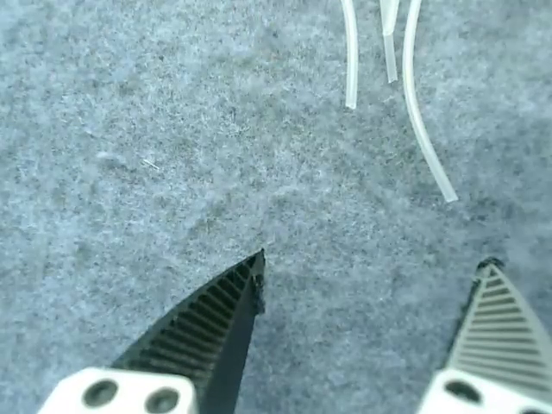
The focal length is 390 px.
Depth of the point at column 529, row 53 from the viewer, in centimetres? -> Roughly 13.0 centimetres from the viewpoint.
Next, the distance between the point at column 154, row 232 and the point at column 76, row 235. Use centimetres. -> Around 2.9 centimetres, point to point.
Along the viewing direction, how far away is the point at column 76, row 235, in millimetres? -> 143 millimetres.
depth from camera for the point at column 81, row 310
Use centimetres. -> That's 14.1 centimetres.
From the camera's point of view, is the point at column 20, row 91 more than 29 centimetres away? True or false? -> False
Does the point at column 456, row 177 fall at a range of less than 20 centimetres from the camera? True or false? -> True
